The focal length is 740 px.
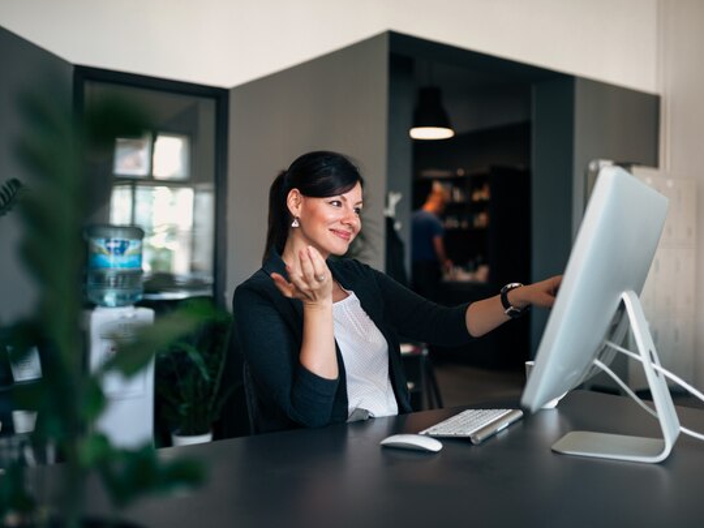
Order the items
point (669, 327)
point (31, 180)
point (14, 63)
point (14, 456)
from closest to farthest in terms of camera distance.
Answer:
1. point (31, 180)
2. point (14, 456)
3. point (14, 63)
4. point (669, 327)

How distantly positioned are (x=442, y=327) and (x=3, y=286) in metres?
2.59

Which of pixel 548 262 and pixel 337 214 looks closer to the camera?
pixel 337 214

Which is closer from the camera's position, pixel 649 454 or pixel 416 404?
pixel 649 454

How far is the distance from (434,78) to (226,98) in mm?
5366

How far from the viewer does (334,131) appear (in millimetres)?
4530

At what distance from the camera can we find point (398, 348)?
2185 mm

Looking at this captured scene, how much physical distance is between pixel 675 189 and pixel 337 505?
629 centimetres

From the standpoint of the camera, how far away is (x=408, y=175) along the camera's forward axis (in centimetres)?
596

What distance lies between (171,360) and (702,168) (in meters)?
5.19

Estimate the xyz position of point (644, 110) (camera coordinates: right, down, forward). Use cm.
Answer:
(281, -147, 703)

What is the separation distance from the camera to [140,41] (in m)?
4.52

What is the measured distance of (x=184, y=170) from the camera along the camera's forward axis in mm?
4716

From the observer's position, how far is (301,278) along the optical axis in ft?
5.19

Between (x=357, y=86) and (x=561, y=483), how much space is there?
3.54 meters

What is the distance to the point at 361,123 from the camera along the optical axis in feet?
14.5

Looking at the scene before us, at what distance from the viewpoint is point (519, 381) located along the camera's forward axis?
7.78 m

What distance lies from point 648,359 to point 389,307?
1.15 meters

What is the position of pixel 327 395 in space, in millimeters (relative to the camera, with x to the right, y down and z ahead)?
(-55, 301, 1696)

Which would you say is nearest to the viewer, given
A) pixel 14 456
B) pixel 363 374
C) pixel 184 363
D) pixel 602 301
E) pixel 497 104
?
pixel 14 456

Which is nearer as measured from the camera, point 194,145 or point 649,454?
point 649,454

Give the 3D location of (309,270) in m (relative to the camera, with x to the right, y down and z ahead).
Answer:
(-0.09, 0.01, 1.55)

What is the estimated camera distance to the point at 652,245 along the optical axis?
1483mm
